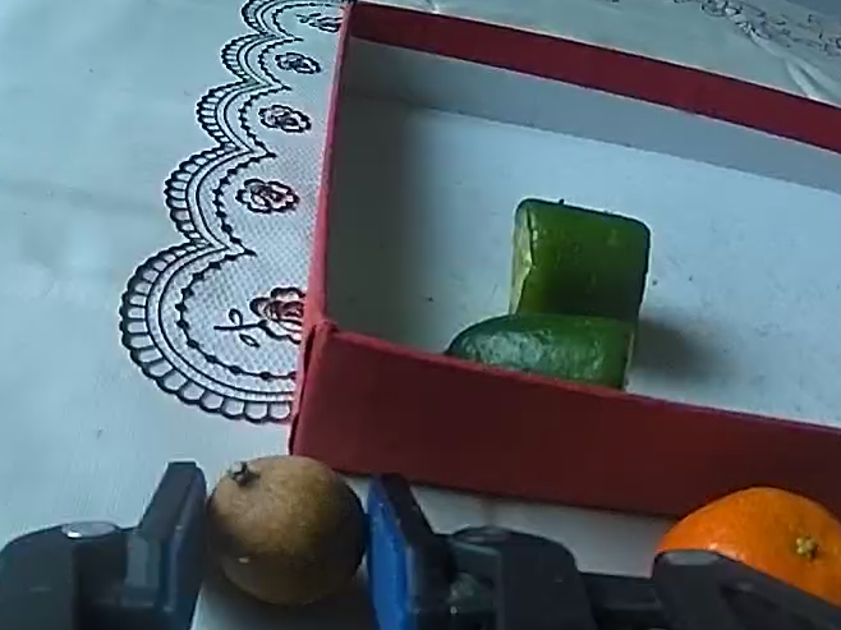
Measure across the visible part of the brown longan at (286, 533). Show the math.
True span ≈ 2.5 cm
Edge pixels: (286, 455), (286, 607)
Span in pixels = 607 − 455 = 152 px
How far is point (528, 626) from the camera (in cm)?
8.2
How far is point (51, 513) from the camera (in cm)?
16.6
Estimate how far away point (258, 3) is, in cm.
40.9
